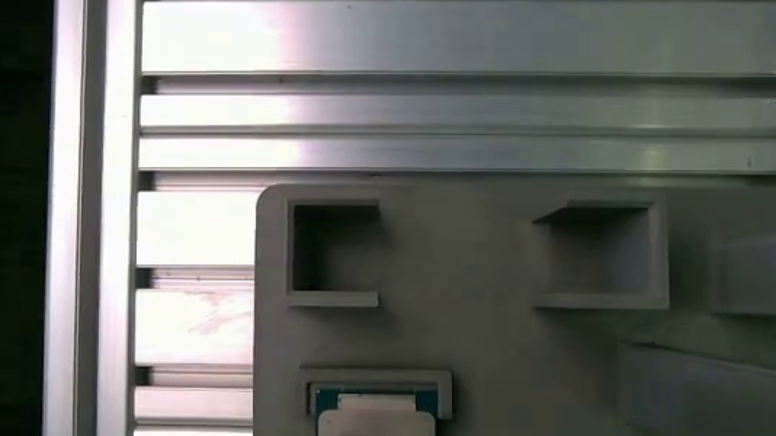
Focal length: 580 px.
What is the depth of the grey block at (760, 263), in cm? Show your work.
Actual span ~ 2.7 cm
Endpoints: (760, 236), (760, 314)
Span in the image = 314 - 236 = 78 px
Distance = focal length * actual span / span in the image = 580 * 2.7 / 78 = 20.1 cm
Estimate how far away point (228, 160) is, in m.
0.237
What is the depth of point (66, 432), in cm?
23.3
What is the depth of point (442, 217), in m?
0.227
